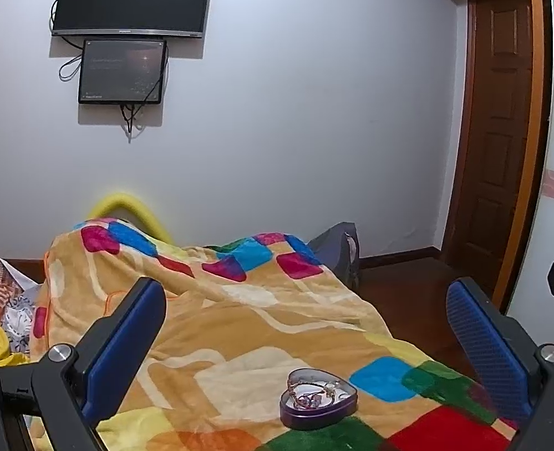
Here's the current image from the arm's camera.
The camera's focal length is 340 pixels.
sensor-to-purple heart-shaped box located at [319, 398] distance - 0.41m
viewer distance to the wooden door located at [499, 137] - 1.73m
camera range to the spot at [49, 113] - 1.27m
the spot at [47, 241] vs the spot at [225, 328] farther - the spot at [47, 241]
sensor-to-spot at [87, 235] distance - 0.75m
